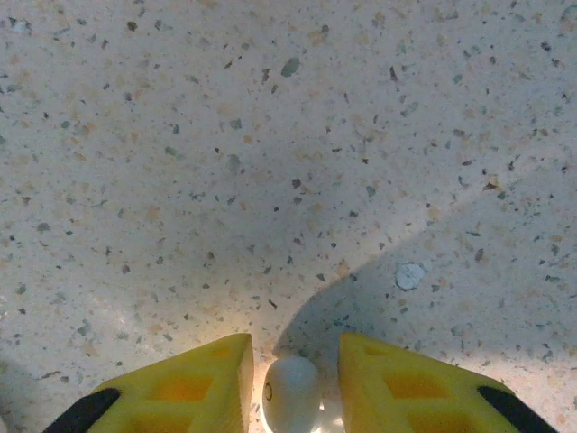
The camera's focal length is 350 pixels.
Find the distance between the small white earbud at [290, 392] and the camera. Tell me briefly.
88 mm from the camera.
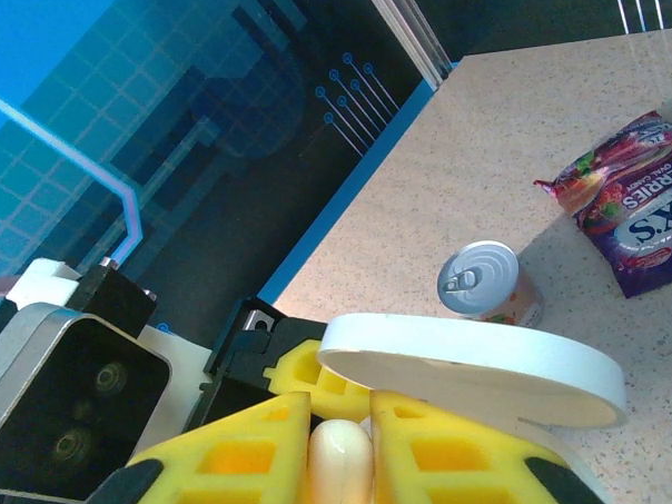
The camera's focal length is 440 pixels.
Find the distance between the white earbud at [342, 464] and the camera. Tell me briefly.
80 mm from the camera.
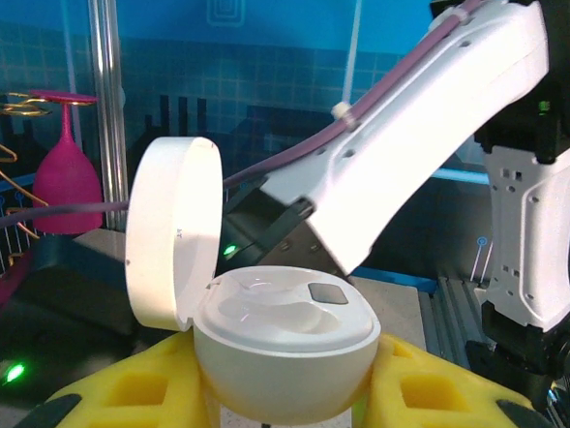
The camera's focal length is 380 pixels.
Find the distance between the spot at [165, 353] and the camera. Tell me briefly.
74 mm from the camera.
